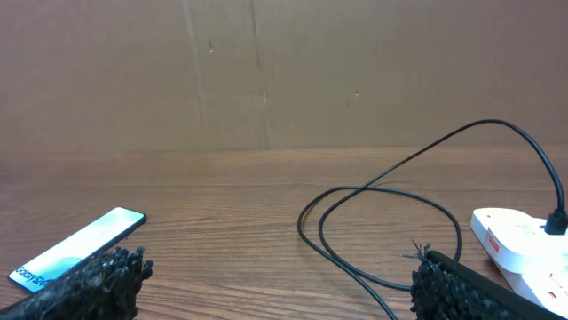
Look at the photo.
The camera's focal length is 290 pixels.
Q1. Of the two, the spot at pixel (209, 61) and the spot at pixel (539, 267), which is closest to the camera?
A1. the spot at pixel (539, 267)

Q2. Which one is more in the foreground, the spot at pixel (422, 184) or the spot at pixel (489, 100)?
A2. the spot at pixel (422, 184)

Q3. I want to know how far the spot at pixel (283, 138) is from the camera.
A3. 25.3 in

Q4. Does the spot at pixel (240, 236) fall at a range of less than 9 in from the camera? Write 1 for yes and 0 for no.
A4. 0

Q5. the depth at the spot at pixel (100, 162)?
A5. 26.6 in

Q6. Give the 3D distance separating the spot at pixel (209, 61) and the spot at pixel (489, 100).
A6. 21.8 in

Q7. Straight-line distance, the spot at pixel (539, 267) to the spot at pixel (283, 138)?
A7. 18.5 in

